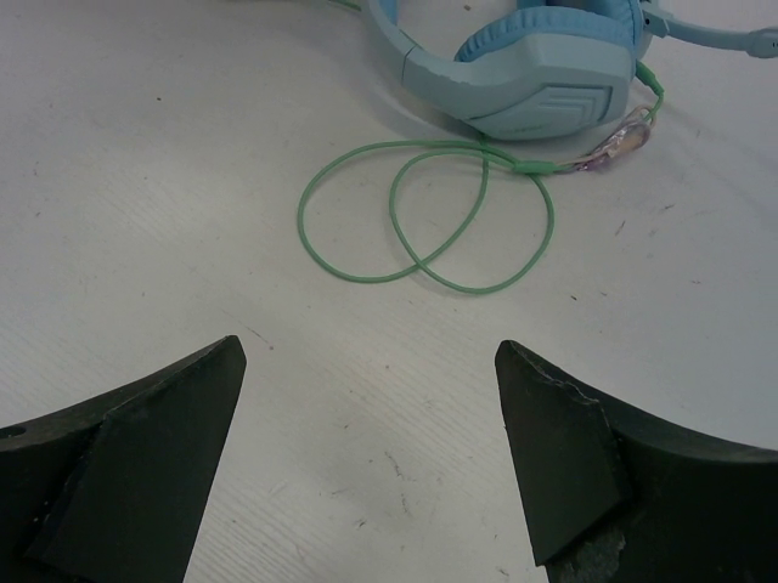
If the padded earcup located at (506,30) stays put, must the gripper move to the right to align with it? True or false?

true

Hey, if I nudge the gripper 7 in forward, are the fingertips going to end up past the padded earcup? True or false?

false

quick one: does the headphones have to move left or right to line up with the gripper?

left

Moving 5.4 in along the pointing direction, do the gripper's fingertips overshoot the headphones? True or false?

false

